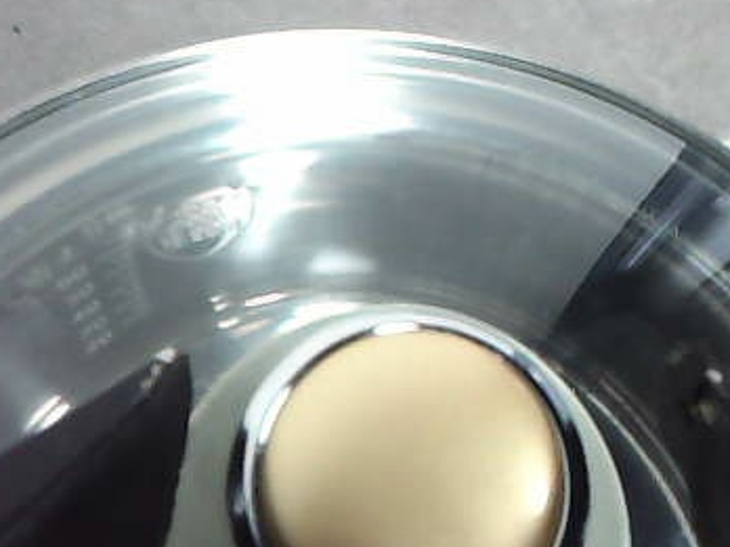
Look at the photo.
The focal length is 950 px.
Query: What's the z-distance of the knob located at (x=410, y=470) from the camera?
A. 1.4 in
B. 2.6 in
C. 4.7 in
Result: C
